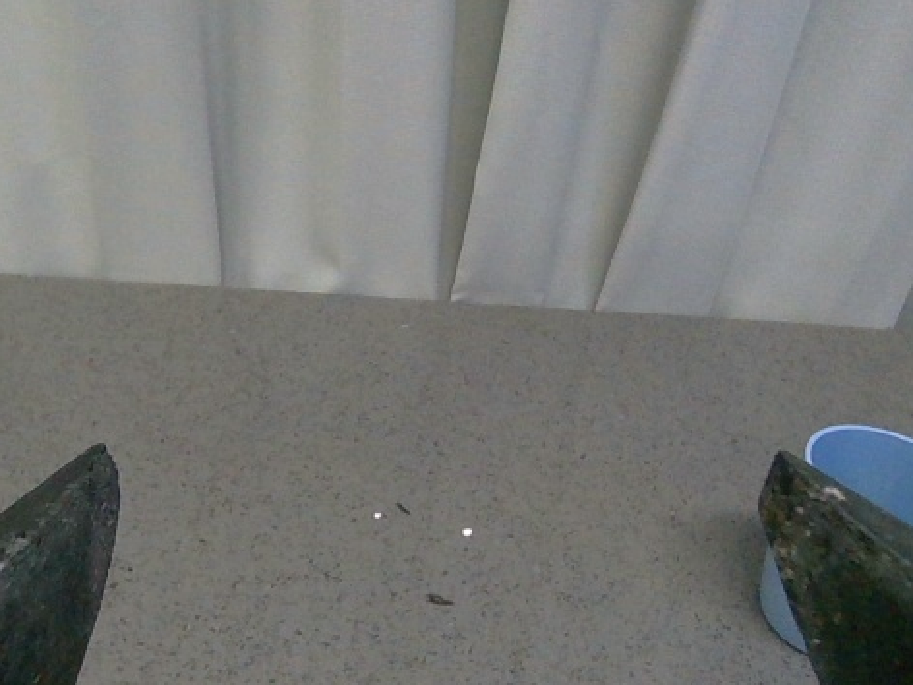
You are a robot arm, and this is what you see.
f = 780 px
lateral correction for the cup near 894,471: Right by 25.8 cm
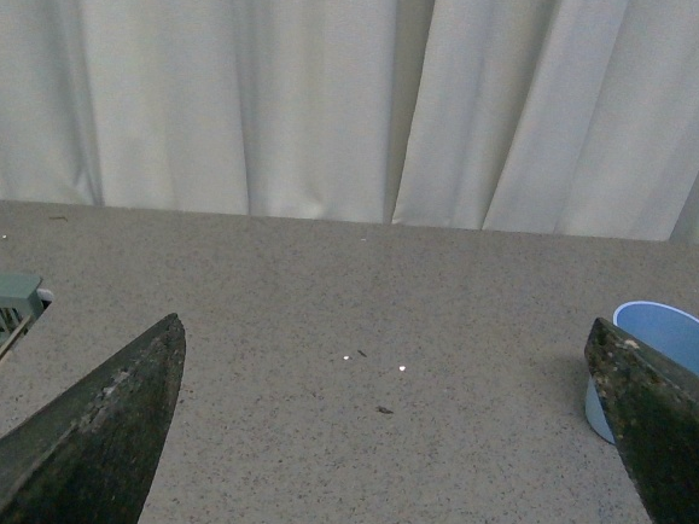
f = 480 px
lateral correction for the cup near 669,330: Right by 25.7 cm
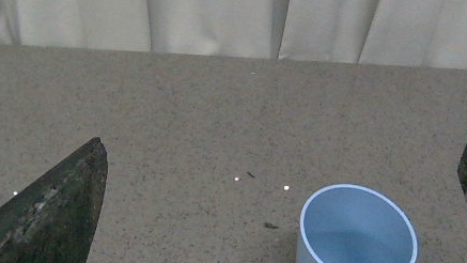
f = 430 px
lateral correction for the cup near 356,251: Right by 8.3 cm
